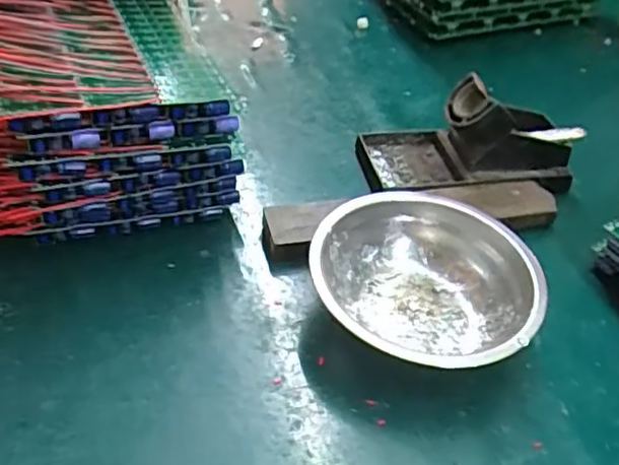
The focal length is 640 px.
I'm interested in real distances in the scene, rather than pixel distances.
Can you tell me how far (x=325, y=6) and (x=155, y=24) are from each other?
1.030 feet

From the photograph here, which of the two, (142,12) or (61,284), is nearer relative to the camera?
(61,284)

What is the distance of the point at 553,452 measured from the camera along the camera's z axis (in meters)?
0.32

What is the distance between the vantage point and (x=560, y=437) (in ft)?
1.08

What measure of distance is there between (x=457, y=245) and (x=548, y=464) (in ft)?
0.44

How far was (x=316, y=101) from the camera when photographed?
0.54 meters

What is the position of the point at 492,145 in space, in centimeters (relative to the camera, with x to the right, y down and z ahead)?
(12.8, -6.0, 44.7)

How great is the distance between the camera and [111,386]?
0.33 metres

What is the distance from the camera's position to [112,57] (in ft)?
1.16

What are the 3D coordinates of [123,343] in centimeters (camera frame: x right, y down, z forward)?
(-10.0, 6.0, 34.5)

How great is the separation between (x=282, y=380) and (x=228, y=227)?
0.12 meters

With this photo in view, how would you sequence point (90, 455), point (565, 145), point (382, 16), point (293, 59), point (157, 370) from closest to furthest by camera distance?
point (90, 455) < point (157, 370) < point (565, 145) < point (293, 59) < point (382, 16)

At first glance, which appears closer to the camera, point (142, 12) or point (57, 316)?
point (57, 316)

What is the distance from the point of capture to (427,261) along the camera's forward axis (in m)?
0.41

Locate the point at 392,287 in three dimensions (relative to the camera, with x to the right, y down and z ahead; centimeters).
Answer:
(5.0, 3.4, 39.2)

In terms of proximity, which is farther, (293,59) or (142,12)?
(293,59)

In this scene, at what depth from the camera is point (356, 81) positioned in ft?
1.88

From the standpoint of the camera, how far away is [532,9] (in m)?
0.67

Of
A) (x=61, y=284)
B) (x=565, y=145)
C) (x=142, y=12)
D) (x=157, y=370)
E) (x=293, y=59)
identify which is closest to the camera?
(x=157, y=370)

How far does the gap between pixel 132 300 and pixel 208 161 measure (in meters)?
0.09

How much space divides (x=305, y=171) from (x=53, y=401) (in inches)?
9.26

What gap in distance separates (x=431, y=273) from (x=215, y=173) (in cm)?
14.7

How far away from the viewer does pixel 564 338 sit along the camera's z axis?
377 millimetres
